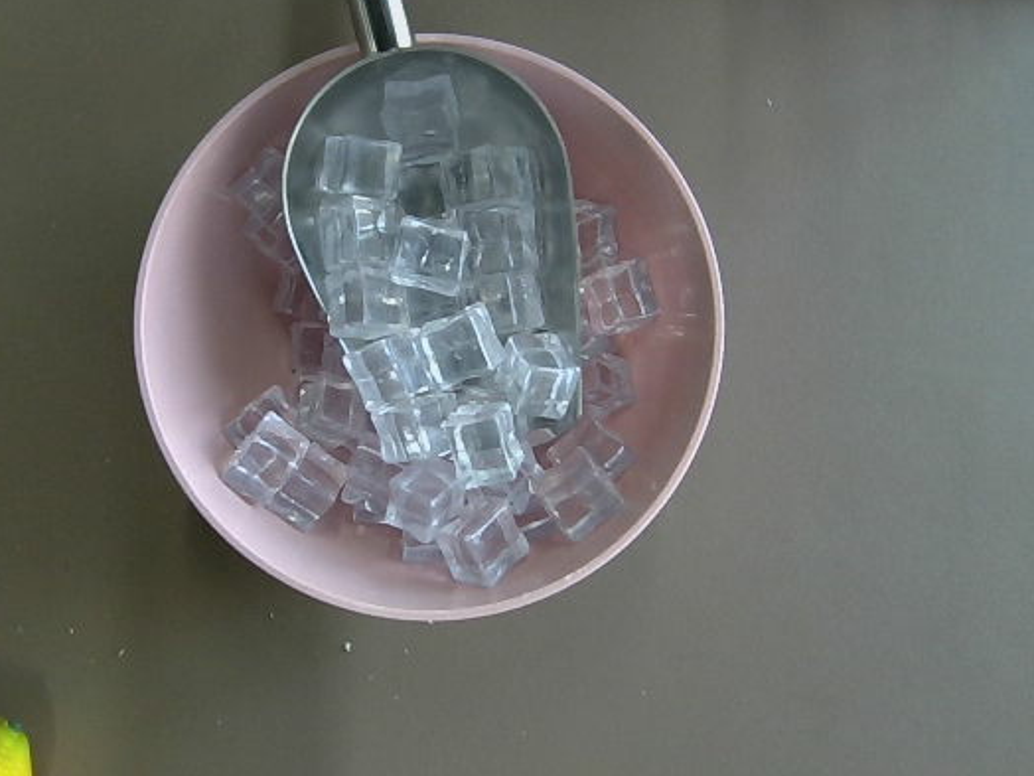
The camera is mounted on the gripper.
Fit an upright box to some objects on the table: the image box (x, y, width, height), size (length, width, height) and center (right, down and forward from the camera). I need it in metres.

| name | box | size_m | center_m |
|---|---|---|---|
| pink bowl | [134, 36, 590, 584] | [0.197, 0.194, 0.095] | [-0.034, -0.018, 0.355] |

